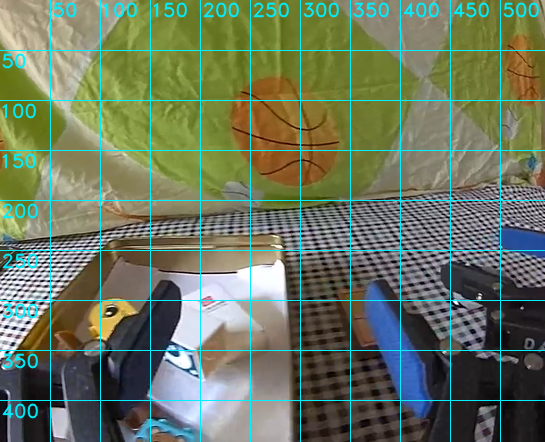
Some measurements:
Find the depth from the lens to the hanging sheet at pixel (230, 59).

0.370 m

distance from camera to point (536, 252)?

0.166 m

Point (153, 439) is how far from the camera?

0.129 m

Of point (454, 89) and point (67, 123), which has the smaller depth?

Point (67, 123)

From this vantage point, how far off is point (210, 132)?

0.406 m

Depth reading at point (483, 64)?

0.434 m

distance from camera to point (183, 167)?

0.431 m

